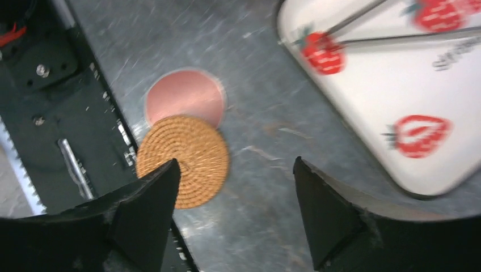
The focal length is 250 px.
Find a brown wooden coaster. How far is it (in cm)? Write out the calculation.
Location: (182, 138)
Edge pixels: (150, 130), (219, 188)
Span in pixels = sqrt((219 - 150)^2 + (188 - 130)^2) = 90 px
Actual span: about 9.6 cm
Depth = focal length * actual span / span in pixels = 250 * 9.6 / 90 = 26.7 cm
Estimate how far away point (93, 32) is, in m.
0.270
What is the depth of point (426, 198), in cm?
24.4
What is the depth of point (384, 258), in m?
0.060
